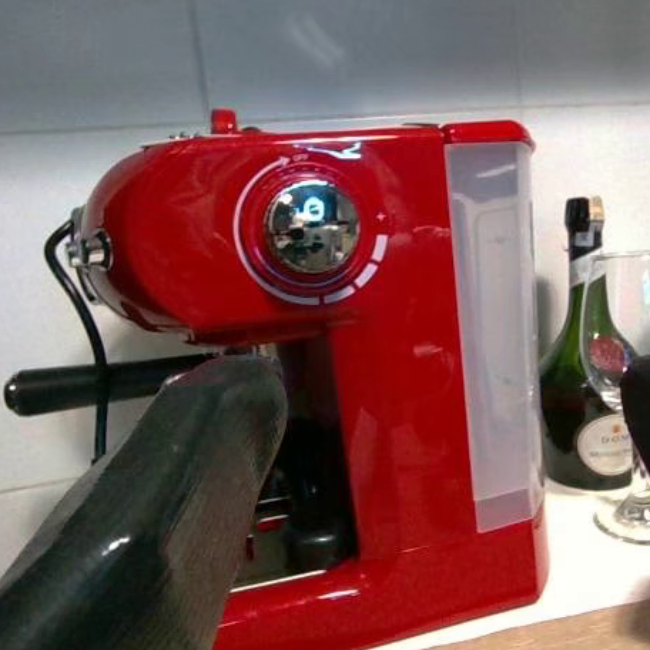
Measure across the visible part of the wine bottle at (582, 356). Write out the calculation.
Real size ≈ 23.3 cm
Endpoints: (575, 198), (589, 489)
Size in pixels = sqrt((589 - 575)^2 + (489 - 198)^2) = 291 px
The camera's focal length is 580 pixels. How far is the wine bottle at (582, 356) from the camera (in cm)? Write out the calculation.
Distance = focal length * real size / size in pixels = 580 * 23.3 / 291 = 46.4 cm
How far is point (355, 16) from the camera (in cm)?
48.8
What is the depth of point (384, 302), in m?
0.29
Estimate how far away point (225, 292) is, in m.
0.27
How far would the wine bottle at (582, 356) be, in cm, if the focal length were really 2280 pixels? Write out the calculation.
Distance = focal length * real size / size in pixels = 2280 * 23.3 / 291 = 182.6 cm
